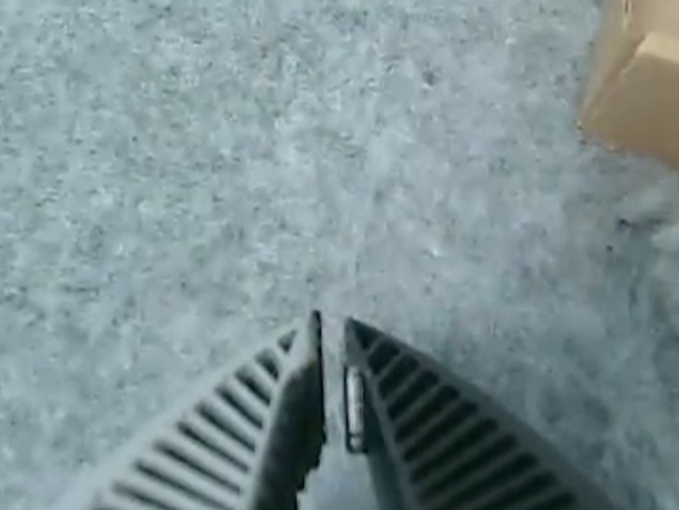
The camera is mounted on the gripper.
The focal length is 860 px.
Q1. quick check: the spot at (651, 493) or the spot at (369, 141) closer to cam?
A. the spot at (651, 493)
B. the spot at (369, 141)
A1. A

Q2. How far is the spot at (75, 250) to the spot at (172, 117)?
A. 7.1cm
B. 1.0cm
C. 1.9cm
D. 3.7cm
A2. D

Q3. How far away from the viewer does the spot at (172, 117) sit?
A. 19.9cm
B. 28.6cm
A3. A

Q4. distance camera the spot at (8, 198)
A. 10.8cm
B. 19.0cm
A4. B

Q5. What distance is there between the spot at (651, 493) and the spot at (567, 54)?
A. 10.6cm
B. 4.9cm
A5. A

Q6. What's the depth to the spot at (497, 77)?
A. 20.6cm
B. 11.8cm
A6. A

Q7. What's the z-distance of the spot at (567, 54) from the camera?
A. 20.9cm
B. 11.6cm
A7. A

